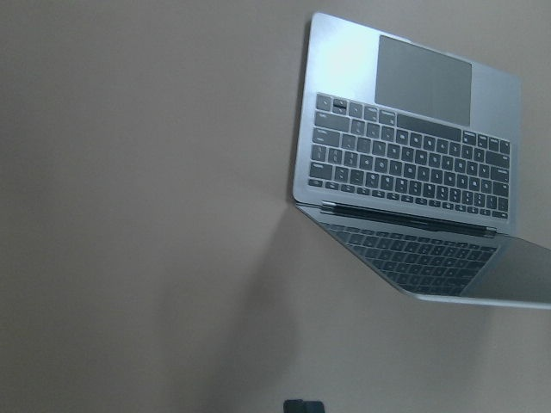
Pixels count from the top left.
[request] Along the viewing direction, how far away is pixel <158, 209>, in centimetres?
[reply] 37.2 cm
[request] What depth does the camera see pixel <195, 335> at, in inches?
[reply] 14.7 in
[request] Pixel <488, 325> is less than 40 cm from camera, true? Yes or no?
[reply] no
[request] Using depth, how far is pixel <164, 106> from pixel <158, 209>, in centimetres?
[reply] 9.9 cm
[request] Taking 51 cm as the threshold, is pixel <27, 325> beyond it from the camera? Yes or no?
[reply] no
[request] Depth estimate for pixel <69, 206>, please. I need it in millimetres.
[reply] 347 mm
